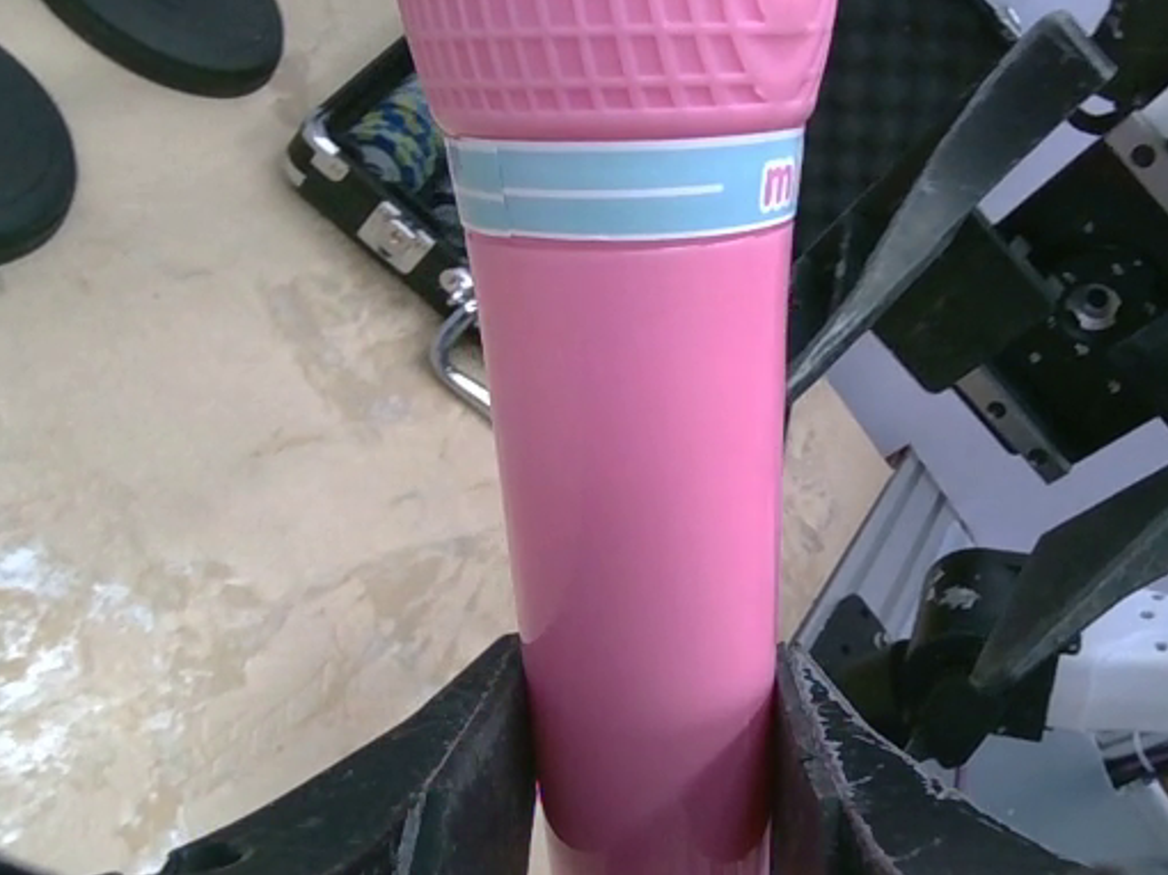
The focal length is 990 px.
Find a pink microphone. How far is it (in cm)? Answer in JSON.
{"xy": [621, 60], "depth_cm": 8.3}
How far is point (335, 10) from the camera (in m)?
0.528
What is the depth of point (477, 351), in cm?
48.5
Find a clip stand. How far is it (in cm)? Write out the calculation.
Pixel: (168, 3)
Edges: (65, 21), (280, 21)
Apparent size = 280 − 65 = 215 px
True size ≈ 9.5 cm
Distance from the camera = focal length × true size / apparent size = 990 × 9.5 / 215 = 43.7 cm
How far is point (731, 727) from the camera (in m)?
0.120
